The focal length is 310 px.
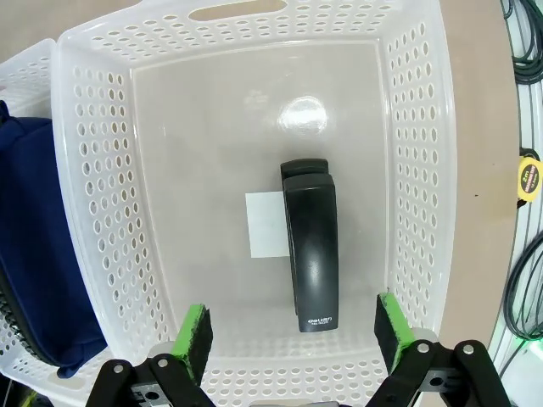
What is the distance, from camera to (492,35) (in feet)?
0.613

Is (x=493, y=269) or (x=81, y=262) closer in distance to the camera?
(x=81, y=262)

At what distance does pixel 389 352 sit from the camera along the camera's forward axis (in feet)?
0.370

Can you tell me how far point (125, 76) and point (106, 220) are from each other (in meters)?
0.107

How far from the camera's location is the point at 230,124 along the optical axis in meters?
0.217

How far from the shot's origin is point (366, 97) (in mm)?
207

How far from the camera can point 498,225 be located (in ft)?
0.761

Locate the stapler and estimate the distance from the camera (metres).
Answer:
(310, 255), 0.184 metres

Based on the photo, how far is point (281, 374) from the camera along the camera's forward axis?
252 mm

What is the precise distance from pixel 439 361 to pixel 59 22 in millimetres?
359

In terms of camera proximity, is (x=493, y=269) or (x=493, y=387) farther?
(x=493, y=269)

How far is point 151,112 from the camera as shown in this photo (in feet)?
0.702

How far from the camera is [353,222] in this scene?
0.235 meters

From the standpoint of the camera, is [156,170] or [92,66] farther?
[156,170]

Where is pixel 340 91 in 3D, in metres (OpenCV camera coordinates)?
(0.047, -0.094, 0.207)

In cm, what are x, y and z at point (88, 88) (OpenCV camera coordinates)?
(-11.8, -8.2, 15.5)

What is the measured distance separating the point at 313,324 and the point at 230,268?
0.275 ft

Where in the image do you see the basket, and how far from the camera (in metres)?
(416, 170), 0.182 metres

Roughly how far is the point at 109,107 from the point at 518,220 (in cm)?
53.9
